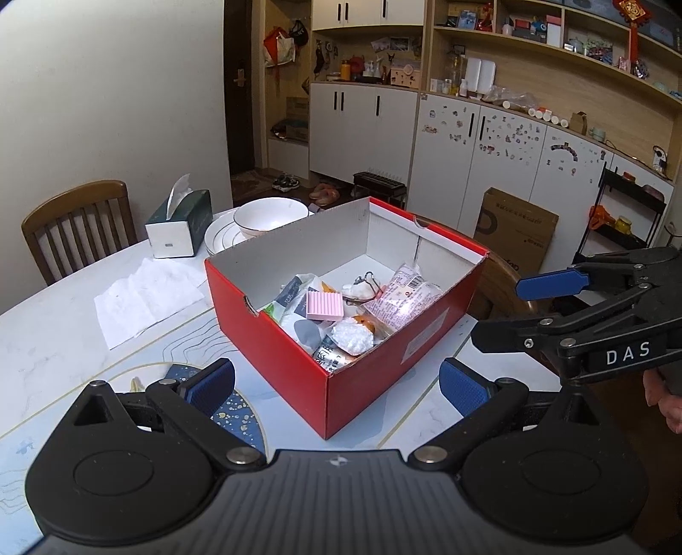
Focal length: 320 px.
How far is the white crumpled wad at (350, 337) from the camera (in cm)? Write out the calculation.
Real size ≈ 3.8 cm
Opposite edges: (340, 348), (365, 324)
Apparent size = √((365 - 340)² + (348 - 324)²) = 35 px
Distance = focal length · real size / apparent size = 320 · 3.8 / 35 = 34.7 cm
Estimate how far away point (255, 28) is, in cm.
220.4
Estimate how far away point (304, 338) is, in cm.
34.0
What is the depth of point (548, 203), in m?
1.446
